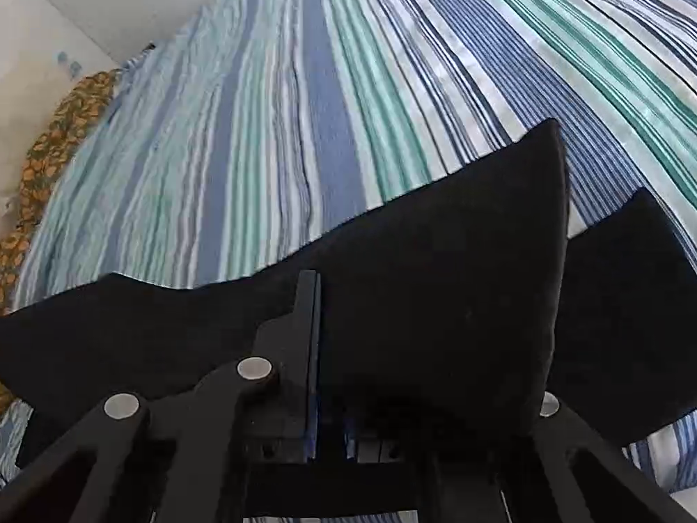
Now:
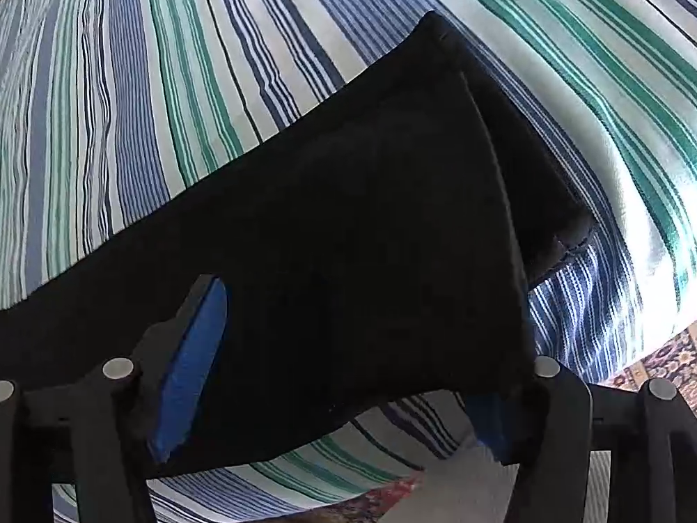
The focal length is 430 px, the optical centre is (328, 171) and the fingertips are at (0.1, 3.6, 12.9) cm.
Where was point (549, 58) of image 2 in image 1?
out of view
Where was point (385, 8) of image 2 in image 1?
[602, 175]
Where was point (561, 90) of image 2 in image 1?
out of view
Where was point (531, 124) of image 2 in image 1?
out of view
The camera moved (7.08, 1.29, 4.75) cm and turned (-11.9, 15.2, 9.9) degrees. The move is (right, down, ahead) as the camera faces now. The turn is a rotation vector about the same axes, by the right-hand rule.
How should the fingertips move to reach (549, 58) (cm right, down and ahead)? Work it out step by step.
Same point in image 1: out of view, so can't triangulate
Estimated depth ≈ 15.5 cm
Right of the camera ≈ 9.1 cm
Down from the camera ≈ -4.6 cm
From the fingertips = (right, down, depth) − fingertips = (9.1, -4.6, 15.5) − (0.1, 3.6, 12.9) = (9.0, -8.2, 2.6) cm
Between the fingers? no
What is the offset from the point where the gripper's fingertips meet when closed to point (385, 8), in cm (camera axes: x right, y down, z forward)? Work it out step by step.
Same point in image 1: (602, 175)
Lens distortion: too large to triangulate
Estimated depth ≈ 21.7 cm
Right of the camera ≈ 3.1 cm
Down from the camera ≈ -8.7 cm
From the fingertips = (right, down, depth) − fingertips = (3.1, -8.7, 21.7) − (0.1, 3.6, 12.9) = (3.0, -12.3, 8.8) cm
Between the fingers? no
